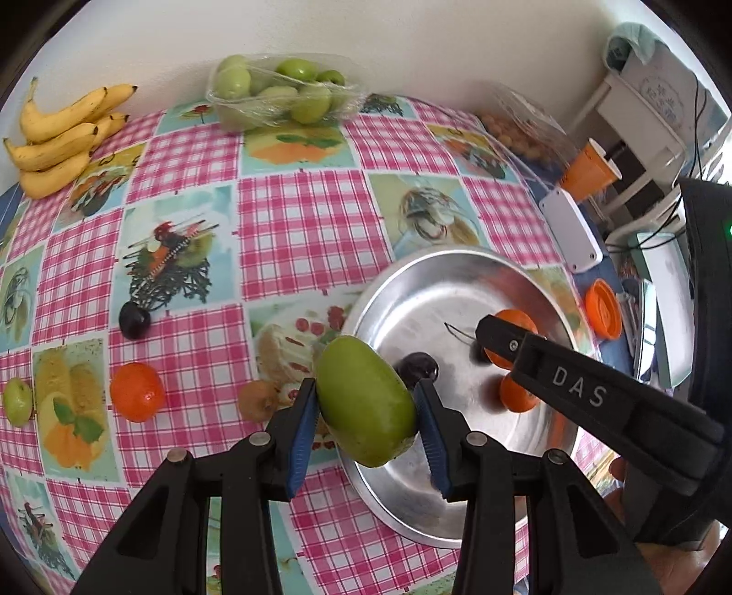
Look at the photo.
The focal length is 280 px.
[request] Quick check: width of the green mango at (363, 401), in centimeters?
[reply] 3.3 centimeters.
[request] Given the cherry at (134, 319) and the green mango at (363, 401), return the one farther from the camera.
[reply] The cherry.
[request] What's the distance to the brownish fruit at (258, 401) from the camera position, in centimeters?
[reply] 15.3 centimeters.
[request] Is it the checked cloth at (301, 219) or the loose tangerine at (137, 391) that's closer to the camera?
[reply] The loose tangerine.
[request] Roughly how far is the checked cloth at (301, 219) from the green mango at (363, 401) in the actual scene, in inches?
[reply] 7.0 inches.
